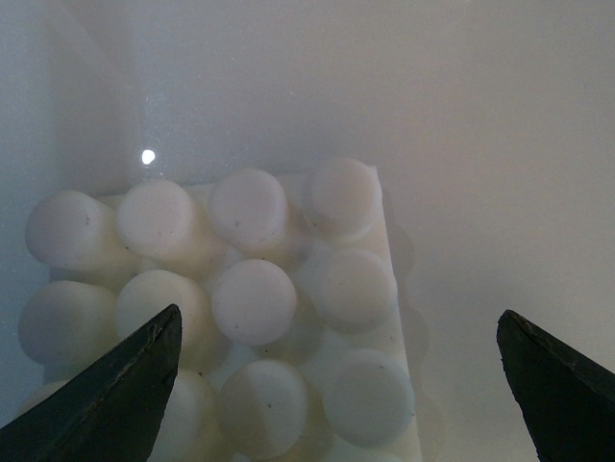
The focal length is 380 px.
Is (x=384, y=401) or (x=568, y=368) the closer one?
(x=568, y=368)

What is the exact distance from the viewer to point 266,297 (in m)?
0.116

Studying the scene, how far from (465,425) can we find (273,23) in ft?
0.633

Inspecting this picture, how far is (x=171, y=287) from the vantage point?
12.3 centimetres

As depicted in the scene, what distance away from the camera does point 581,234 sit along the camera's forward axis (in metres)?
0.153

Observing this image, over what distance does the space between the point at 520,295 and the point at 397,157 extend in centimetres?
7.4

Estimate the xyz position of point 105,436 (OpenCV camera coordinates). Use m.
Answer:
(-0.036, 0.036, 0.068)

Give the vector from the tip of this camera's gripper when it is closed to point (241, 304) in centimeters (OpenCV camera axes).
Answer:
(-2.8, -0.2, 1.6)

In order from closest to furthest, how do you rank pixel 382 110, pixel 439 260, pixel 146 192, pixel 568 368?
pixel 568 368 < pixel 146 192 < pixel 439 260 < pixel 382 110

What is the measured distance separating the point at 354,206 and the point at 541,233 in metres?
0.086

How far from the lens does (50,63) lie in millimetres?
186

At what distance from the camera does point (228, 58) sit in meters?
0.182

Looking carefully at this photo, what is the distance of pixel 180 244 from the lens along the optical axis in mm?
127

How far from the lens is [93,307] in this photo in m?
0.124

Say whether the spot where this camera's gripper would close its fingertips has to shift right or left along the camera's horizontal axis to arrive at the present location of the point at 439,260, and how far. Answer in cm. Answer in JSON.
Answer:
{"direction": "right", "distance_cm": 4.4}

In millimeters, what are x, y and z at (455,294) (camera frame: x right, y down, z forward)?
(57, 22, 147)

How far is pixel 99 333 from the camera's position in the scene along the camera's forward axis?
123mm

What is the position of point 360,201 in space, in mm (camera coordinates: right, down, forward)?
(17, -11, 123)

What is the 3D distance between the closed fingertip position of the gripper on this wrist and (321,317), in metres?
0.020

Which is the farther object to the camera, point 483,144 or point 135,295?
point 483,144

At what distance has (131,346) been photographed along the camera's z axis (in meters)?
0.081

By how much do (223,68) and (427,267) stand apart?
0.130 metres

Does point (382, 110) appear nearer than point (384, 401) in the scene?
No

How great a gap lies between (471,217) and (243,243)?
9.3cm

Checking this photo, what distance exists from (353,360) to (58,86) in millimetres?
186

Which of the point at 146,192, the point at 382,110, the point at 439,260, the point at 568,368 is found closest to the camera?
the point at 568,368

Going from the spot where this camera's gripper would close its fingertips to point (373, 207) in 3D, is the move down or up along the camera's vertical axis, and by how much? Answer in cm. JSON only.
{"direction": "up", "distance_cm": 3.2}
